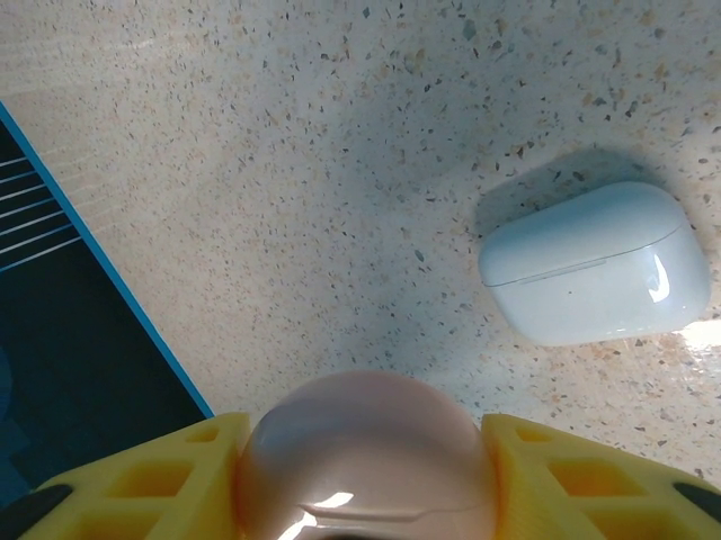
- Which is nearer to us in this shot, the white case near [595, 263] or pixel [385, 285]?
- the white case near [595, 263]
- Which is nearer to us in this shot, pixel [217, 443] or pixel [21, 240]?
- pixel [217, 443]
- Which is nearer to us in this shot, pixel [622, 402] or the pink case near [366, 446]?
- the pink case near [366, 446]
